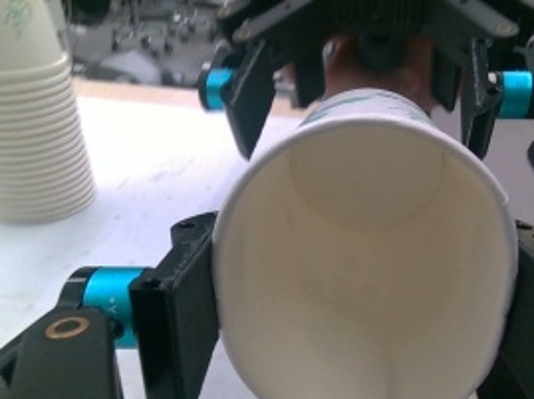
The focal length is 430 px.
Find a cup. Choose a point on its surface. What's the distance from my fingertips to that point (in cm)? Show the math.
Where the fingertips would meet: pixel (348, 266), depth ~ 11.4 cm
Cup: pixel (358, 288), depth ~ 12.4 cm
Forward = object depth - fingertip depth = 12.4 - 11.4 = 1.0 cm
Right of the fingertips ~ 0.4 cm
Down from the fingertips ~ 0.7 cm
Straight-line distance = sqrt(forward**2 + right**2 + down**2) = sqrt(1.0**2 + 0.4**2 + 0.7**2) = 1.3 cm
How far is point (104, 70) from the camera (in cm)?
261.1
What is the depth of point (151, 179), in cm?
36.1
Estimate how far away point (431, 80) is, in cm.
21.0
